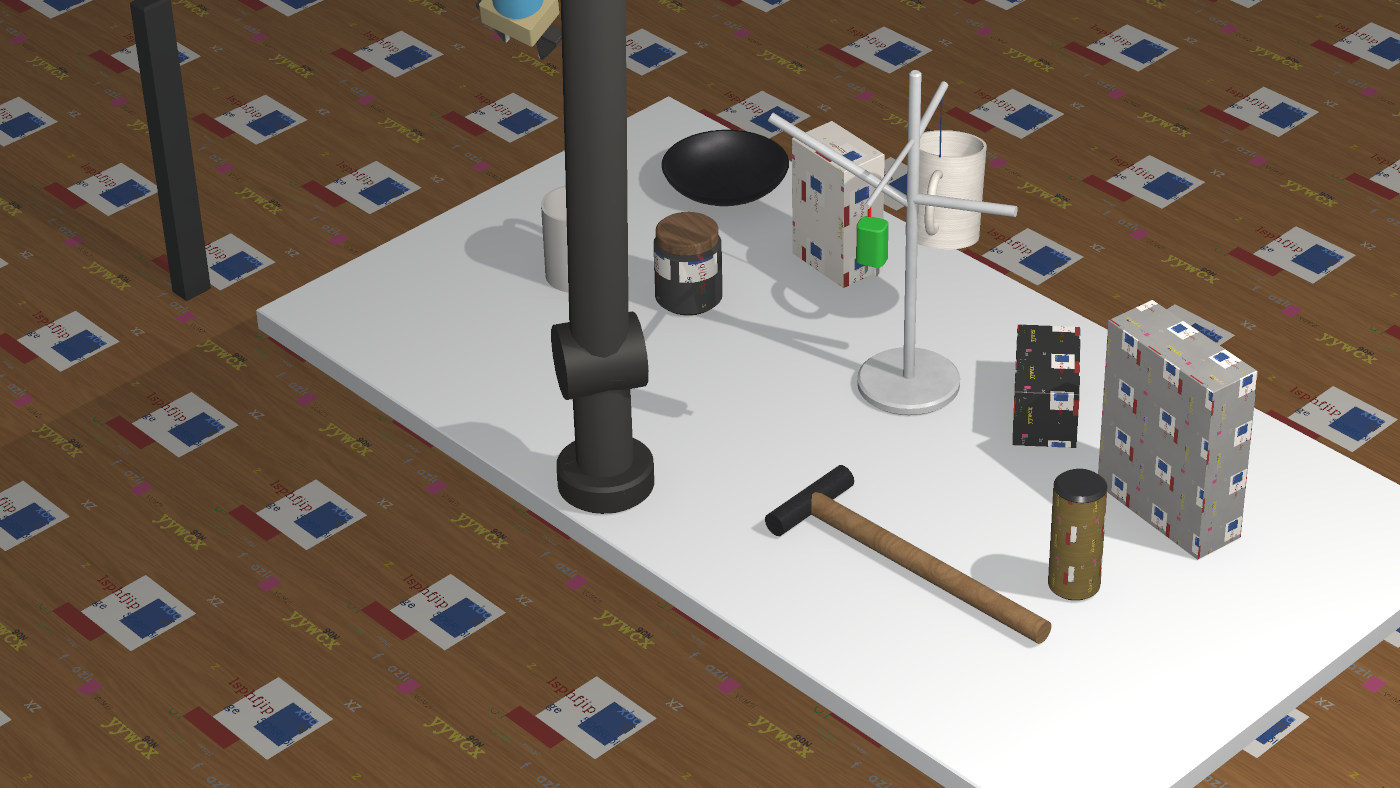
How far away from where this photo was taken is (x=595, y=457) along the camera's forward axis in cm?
330.8

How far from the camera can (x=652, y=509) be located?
333.3 centimetres

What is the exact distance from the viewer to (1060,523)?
314.7cm

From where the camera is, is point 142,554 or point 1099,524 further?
point 142,554

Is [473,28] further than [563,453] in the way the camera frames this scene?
Yes

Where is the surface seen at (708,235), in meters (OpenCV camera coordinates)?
(0.010, -0.178, 3.568)

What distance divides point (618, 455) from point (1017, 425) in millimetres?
432

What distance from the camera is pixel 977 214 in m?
3.461

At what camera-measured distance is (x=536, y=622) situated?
4.161m

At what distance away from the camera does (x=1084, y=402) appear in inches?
136.44

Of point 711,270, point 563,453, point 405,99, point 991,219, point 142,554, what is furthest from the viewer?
point 405,99

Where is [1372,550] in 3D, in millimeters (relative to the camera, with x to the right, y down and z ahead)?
(689, 160, 3253)

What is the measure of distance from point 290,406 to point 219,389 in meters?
0.116

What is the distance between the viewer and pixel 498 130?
5.136 m

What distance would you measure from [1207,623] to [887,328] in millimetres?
593

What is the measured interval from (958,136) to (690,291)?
0.354 m

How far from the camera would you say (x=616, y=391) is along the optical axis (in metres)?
3.262
